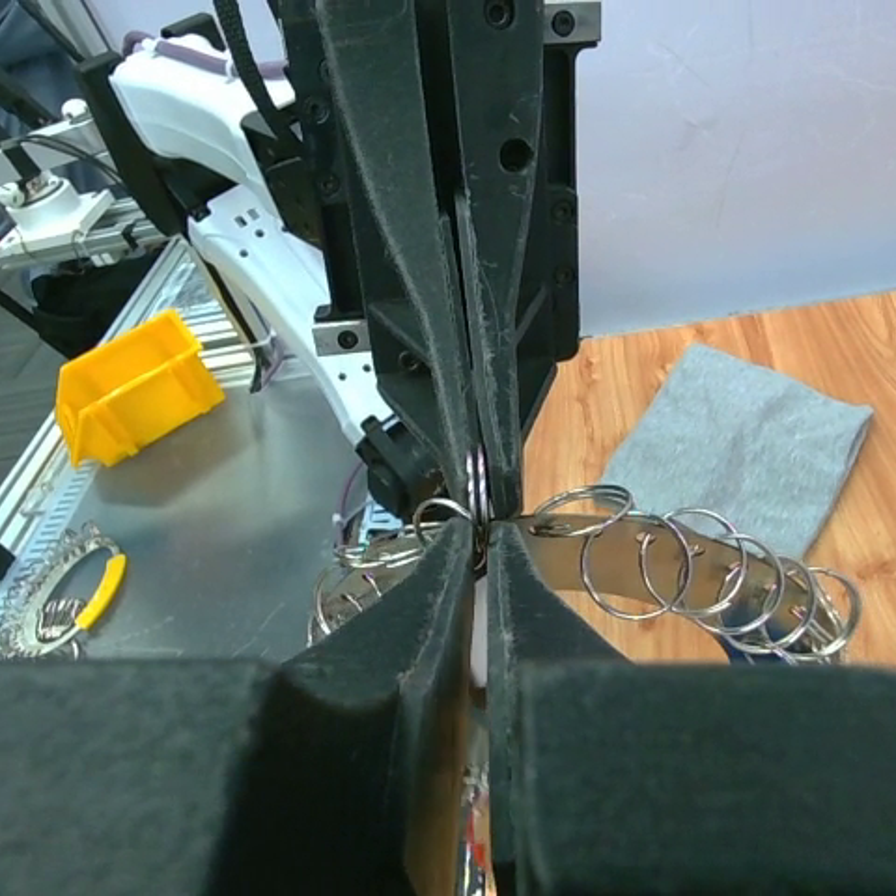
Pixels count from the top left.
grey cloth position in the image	(745, 439)
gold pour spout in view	No
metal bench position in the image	(204, 504)
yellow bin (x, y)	(139, 381)
